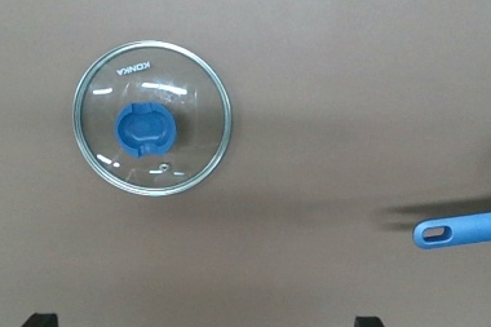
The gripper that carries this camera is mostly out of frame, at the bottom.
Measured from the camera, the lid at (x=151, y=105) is 20 inches away.
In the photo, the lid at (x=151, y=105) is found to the left of the gripper.
